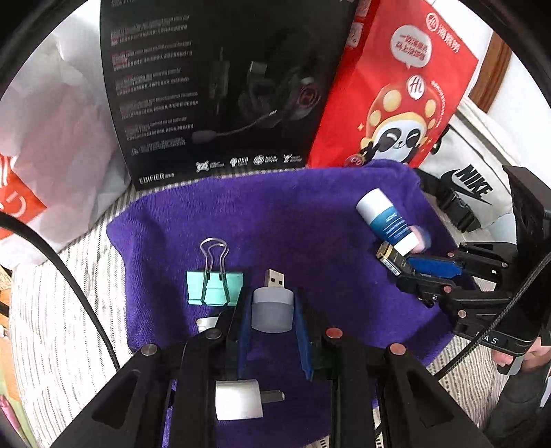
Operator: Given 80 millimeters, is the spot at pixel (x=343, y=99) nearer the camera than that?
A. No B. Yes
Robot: A
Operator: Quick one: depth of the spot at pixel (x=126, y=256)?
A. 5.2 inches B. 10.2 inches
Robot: A
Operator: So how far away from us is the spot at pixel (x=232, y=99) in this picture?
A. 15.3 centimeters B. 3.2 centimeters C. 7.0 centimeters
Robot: A
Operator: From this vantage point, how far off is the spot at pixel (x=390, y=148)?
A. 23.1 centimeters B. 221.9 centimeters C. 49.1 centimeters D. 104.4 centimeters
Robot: A
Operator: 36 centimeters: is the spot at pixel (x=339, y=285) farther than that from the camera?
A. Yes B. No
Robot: B
